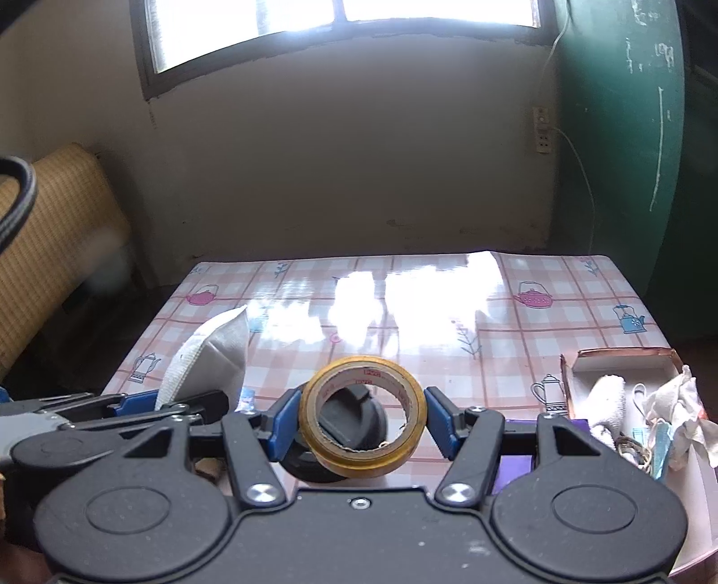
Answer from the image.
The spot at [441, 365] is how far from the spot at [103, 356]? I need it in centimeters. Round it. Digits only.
139

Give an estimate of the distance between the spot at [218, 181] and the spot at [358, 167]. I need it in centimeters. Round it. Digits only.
50

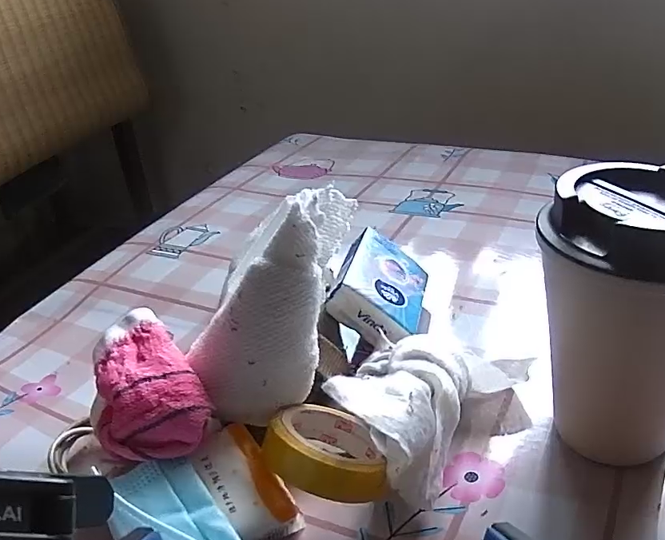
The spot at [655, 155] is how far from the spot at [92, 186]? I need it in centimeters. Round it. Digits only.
134

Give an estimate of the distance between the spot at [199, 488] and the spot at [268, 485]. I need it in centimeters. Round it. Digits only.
3

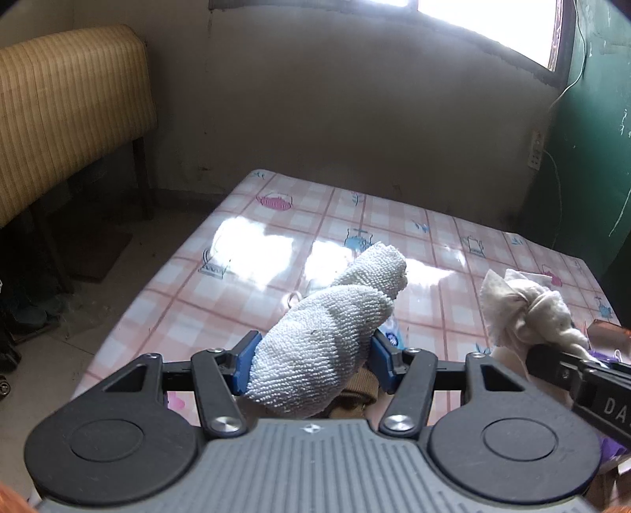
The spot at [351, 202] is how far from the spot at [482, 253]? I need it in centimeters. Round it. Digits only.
27

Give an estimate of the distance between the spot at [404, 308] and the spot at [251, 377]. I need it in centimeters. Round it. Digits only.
29

